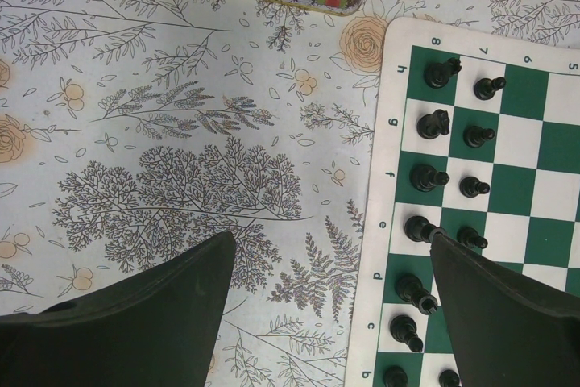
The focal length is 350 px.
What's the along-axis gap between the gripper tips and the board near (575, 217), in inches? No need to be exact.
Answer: Approximately 3in.
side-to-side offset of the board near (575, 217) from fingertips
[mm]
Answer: 189mm right, more or less.
